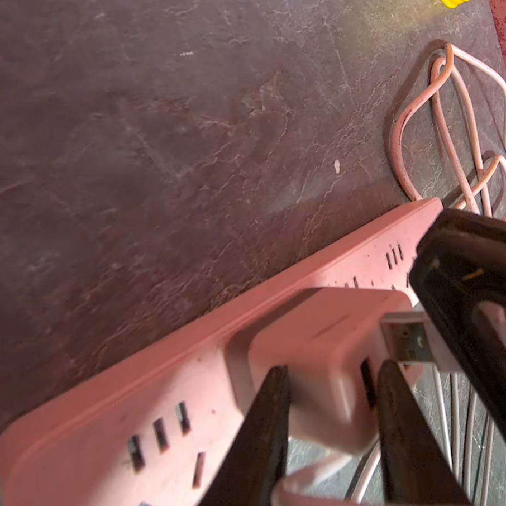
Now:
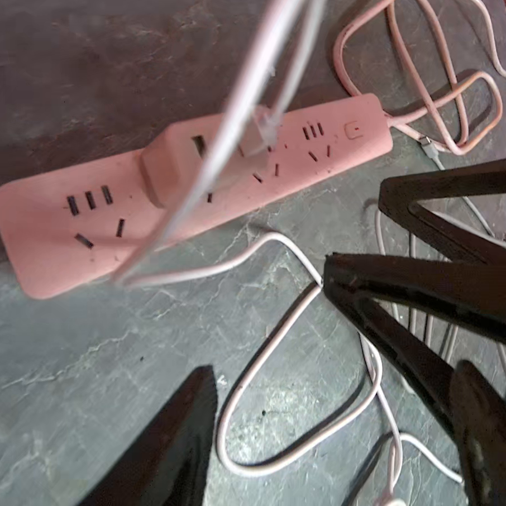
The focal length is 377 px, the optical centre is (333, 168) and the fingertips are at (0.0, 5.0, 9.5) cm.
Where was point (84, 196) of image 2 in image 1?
[152, 430]
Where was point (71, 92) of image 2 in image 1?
[114, 221]
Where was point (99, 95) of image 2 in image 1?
[151, 220]
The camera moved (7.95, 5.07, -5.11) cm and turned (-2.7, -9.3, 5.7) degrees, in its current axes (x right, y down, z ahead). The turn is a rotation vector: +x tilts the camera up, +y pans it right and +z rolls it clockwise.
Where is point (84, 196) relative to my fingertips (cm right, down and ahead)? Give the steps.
Match in image 1: (152, 430)
Lens distortion: small
Without the rotation = (152, 430) rotated by (2.7, 9.3, -5.7) degrees = (250, 403)
Shift in y = 403 - 196 = 207 px
Pixels from centre = 403 - 168 = 235 px
Depth = (focal length × move down - pixels from centre × move ahead) / shift = (377 × 5.07 - 235 × (-5.11)) / 207 = (1911.39 - (-1200.85)) / 207 = 3112.24 / 207 = 15.0 cm
Right of the camera = (x - centre x) × depth / focal length = (84 - 333) × 15.0 / 377 = -9.9 cm
Down from the camera = (y - centre y) × depth / focal length = (196 - 168) × 15.0 / 377 = 1.1 cm
Offset = (right, down, depth) - fingertips = (-9.9, 1.1, 15.0) - (0.0, 5.0, 9.5) = (-9.9, -3.9, 5.5) cm
Between the fingers? no
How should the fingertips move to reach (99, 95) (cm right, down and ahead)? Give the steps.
Match in image 1: (151, 220)
Lens distortion: small
Without the rotation = (151, 220) rotated by (2.7, 9.3, -5.7) degrees = (227, 213)
Shift in x = 227 - 99 = 128 px
Pixels from centre = 227 - 333 = -106 px
Depth = (focal length × move right - pixels from centre × move ahead) / shift = (377 × 7.95 - (-106) × (-5.11)) / 128 = (2997.15 - 541.66) / 128 = 2455.49 / 128 = 19.2 cm
Right of the camera ≈ -11.9 cm
Down from the camera ≈ -3.5 cm
Offset = (right, down, depth) - fingertips = (-11.9, -3.5, 19.2) - (0.0, 5.0, 9.5) = (-11.9, -8.5, 9.7) cm
Between the fingers? no
